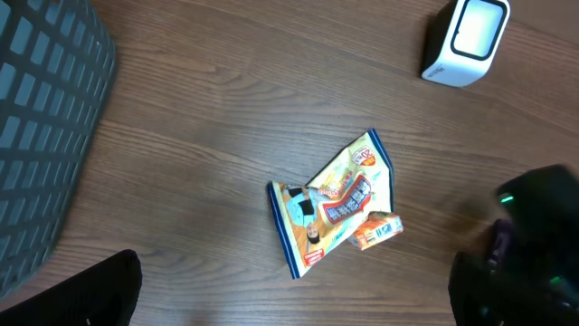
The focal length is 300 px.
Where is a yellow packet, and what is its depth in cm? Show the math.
Pixel: (322, 209)
Opposite edges: (279, 233), (393, 172)
Size in the image = sqrt((393 - 279)**2 + (233 - 172)**2) = 129 px
Actual size ~ 19.7 cm
Depth = focal length * actual size / size in the image = 300 * 19.7 / 129 = 45.8 cm
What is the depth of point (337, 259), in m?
0.47
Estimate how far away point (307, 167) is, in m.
0.47
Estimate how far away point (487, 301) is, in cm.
7.2
